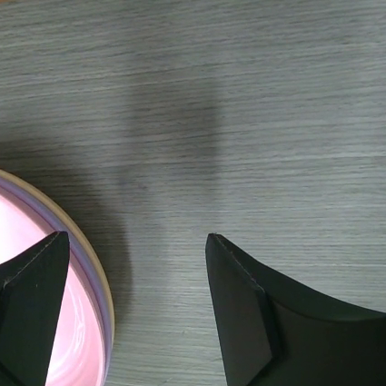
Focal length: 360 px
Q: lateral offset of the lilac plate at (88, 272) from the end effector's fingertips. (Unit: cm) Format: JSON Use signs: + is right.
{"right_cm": -2.6}
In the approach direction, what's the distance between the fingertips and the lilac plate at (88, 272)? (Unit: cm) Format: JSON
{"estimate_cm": 1.0}
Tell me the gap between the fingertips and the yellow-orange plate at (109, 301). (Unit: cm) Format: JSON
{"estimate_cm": 7.4}
